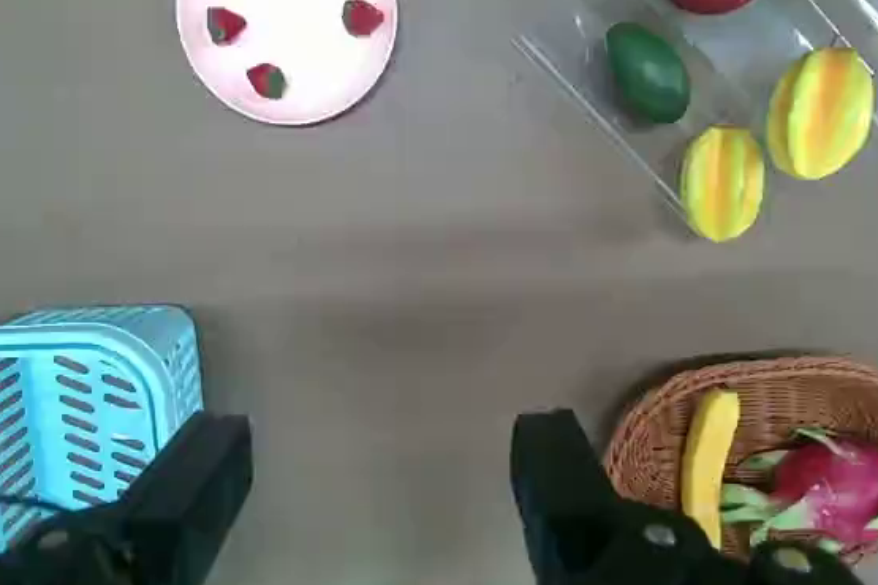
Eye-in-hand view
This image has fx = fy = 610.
Check this for me: is the fruit at (650, 75) wider than 3 centimeters?
Yes
answer left or right: which way must the fruit at (650, 75) move to be horizontally centred in the image?
left
